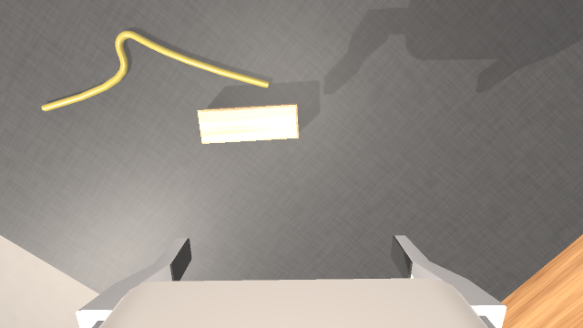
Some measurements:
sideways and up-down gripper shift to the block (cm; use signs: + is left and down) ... (+2.9, -4.9)
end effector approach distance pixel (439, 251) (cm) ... 10.0
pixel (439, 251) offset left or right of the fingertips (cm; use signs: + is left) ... -13.5
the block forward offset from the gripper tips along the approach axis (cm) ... 7.8
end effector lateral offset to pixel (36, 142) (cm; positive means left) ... +20.2
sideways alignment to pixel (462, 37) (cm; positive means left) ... -12.7
